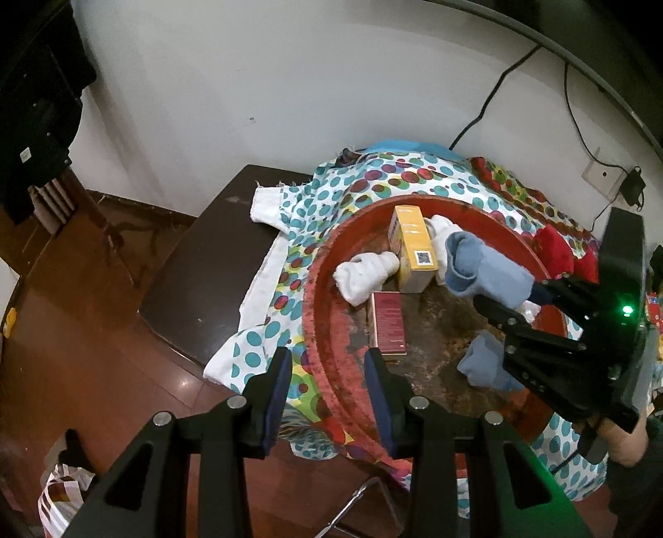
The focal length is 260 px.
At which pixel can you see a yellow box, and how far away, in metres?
[414, 248], 0.240 metres

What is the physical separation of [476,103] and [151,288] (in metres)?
0.71

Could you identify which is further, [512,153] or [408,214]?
[512,153]

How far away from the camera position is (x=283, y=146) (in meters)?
0.55

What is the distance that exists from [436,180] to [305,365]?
321mm

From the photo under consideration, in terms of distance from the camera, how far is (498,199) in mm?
331

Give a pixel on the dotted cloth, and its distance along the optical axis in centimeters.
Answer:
(373, 182), 34.5 centimeters

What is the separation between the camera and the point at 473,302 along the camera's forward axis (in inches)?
7.55

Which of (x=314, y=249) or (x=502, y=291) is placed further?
(x=314, y=249)

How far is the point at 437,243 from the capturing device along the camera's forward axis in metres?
0.26

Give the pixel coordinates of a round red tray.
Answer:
(319,315)

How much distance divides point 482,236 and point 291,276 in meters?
0.28

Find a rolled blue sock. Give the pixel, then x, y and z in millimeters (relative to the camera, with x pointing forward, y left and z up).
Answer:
[481, 273], at (179, -125, 10)

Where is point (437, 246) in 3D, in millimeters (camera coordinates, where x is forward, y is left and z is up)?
(259, -122, 44)

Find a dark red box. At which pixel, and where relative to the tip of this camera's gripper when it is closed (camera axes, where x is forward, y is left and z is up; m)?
[388,327], offset (0.092, -0.055, -0.003)

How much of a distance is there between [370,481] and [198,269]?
2.434 feet

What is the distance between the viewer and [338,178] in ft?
1.40

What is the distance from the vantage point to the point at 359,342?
0.25 metres

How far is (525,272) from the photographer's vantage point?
166 mm

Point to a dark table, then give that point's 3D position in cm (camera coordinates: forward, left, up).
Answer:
(207, 269), at (45.8, 23.3, 3.1)

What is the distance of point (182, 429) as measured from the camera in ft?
0.21

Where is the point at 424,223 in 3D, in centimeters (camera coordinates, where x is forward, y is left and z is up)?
(25.6, -10.6, 6.7)

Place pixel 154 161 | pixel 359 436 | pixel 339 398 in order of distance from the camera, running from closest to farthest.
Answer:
pixel 359 436
pixel 339 398
pixel 154 161
